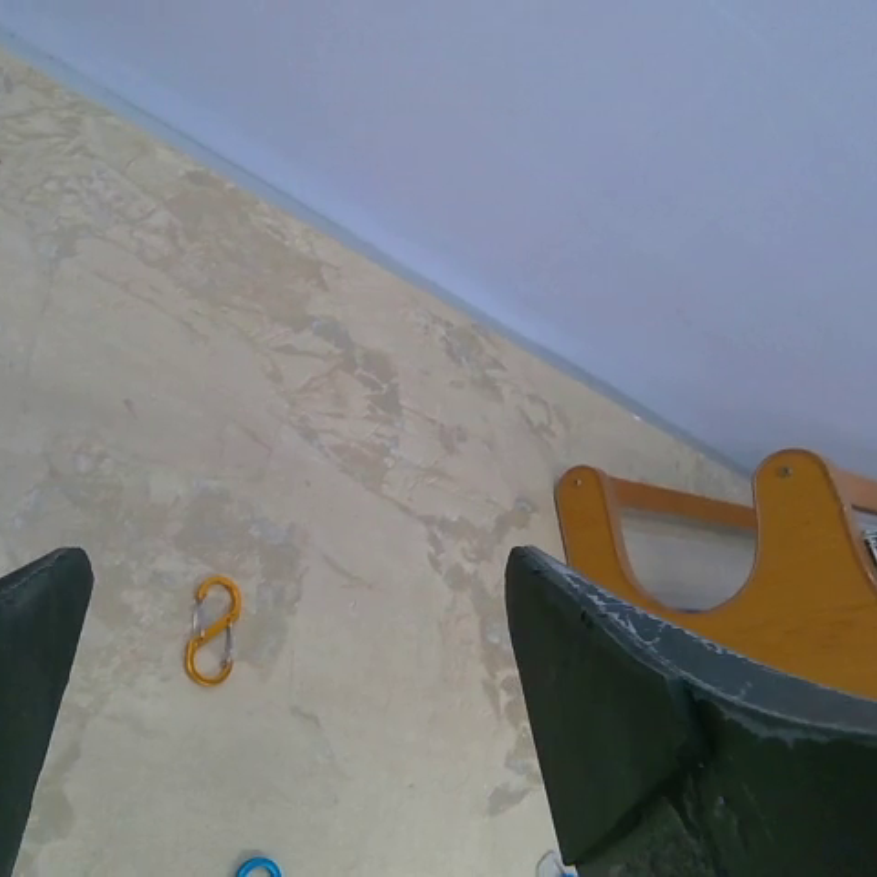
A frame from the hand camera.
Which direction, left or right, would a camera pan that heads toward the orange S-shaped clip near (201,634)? left
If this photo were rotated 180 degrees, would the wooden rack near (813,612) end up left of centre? yes
